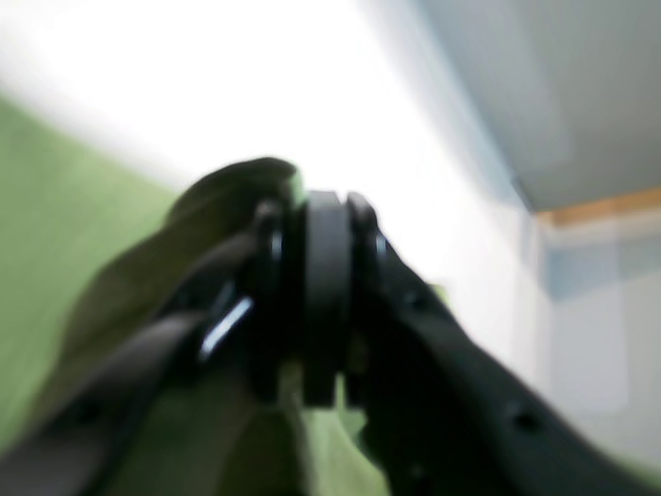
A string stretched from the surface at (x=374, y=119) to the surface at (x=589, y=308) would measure 505mm.
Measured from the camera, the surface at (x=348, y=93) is 483mm away.
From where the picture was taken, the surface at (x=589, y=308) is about 800mm away.
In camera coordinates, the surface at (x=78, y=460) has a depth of 55mm.
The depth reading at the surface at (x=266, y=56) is 401mm.
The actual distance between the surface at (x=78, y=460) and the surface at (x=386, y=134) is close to 498mm.
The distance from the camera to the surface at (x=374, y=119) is 511mm.
